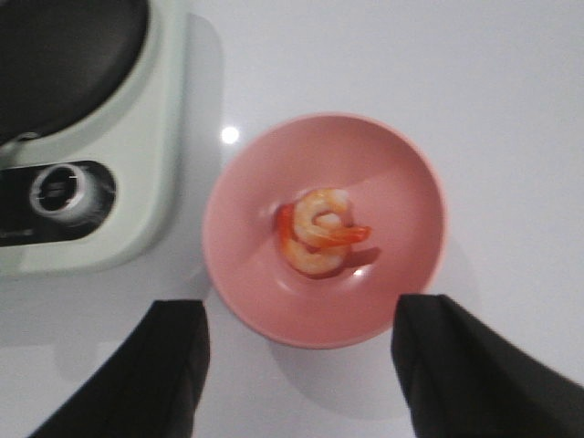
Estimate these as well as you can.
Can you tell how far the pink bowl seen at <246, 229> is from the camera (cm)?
27.9 centimetres
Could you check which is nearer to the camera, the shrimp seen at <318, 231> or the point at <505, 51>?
the shrimp seen at <318, 231>
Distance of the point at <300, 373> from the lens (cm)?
28.1 centimetres
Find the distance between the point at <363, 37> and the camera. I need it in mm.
354 millimetres
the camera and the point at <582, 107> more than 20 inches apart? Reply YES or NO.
NO
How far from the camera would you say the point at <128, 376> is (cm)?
8.0 centimetres
